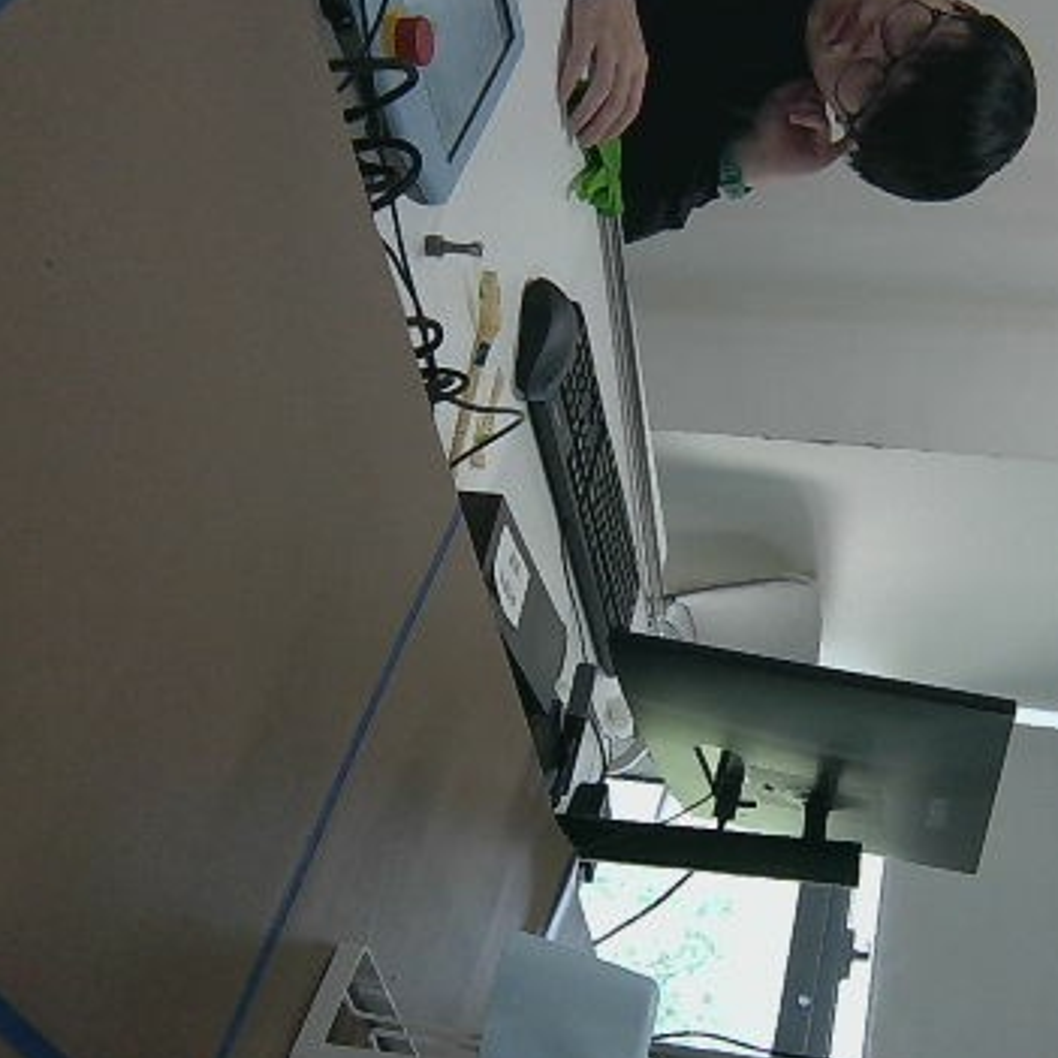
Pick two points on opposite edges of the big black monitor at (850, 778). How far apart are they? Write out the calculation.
True size ≈ 31.3 cm
Edges: (644, 741), (994, 804)
Apparent size = sqrt((994 - 644)^2 + (804 - 741)^2) = 356 px
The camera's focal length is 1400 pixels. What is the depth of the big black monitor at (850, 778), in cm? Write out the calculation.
Depth = focal length * true size / apparent size = 1400 * 31.3 / 356 = 123.1 cm
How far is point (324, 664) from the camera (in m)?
0.68
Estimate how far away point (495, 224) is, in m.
1.13
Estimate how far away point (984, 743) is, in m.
1.09
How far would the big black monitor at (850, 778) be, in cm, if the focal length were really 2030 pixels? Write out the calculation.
Depth = focal length * true size / apparent size = 2030 * 31.3 / 356 = 178.5 cm
